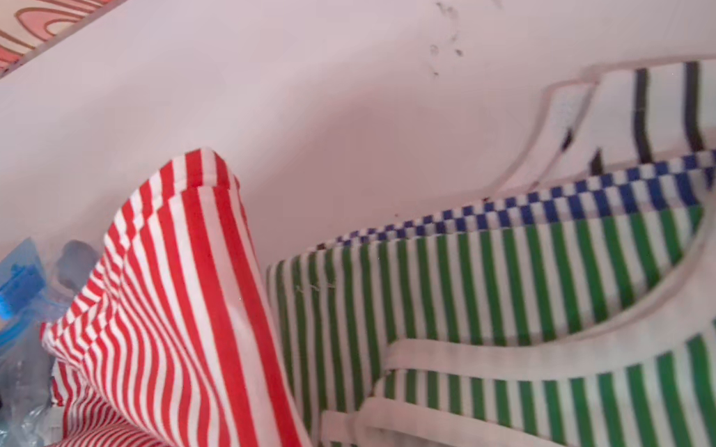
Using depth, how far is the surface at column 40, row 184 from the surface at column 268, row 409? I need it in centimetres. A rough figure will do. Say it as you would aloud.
forty-one centimetres
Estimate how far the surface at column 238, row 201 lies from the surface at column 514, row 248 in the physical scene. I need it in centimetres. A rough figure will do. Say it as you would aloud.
sixteen centimetres
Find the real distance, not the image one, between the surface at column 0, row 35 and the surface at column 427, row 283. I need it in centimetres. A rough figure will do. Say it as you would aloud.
fifty-one centimetres
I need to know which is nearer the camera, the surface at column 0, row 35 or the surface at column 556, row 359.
the surface at column 556, row 359
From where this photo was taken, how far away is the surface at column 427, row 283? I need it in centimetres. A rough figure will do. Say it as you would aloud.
twenty-three centimetres
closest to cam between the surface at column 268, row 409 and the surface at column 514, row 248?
the surface at column 268, row 409
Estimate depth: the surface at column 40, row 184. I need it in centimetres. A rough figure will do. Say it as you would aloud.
thirty-nine centimetres
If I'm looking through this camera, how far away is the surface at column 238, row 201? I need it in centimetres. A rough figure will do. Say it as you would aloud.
eleven centimetres
